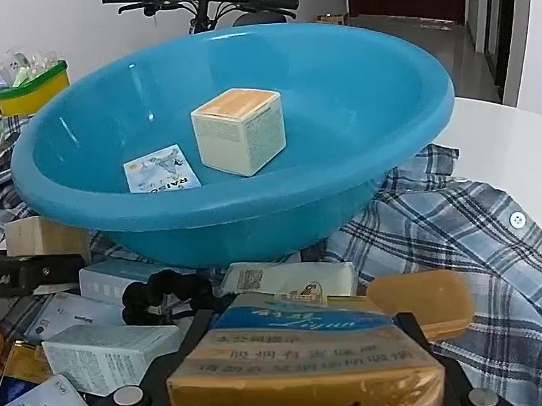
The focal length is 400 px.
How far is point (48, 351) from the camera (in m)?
0.166
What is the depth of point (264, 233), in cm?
21.9
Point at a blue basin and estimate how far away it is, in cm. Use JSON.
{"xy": [365, 99], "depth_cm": 36.2}
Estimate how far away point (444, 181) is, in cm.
31.6
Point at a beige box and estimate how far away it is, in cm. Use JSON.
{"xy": [239, 128], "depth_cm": 31.5}
